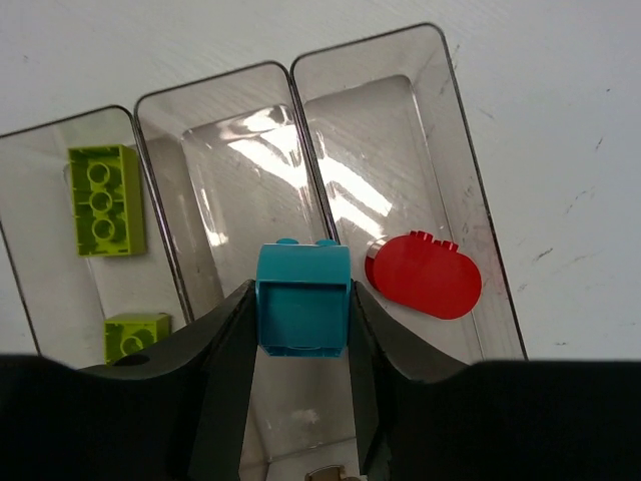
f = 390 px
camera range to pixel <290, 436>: 10.1 inches
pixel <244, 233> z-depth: 9.9 inches
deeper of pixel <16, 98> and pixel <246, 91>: Pixel <16, 98>
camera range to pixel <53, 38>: 9.7 inches
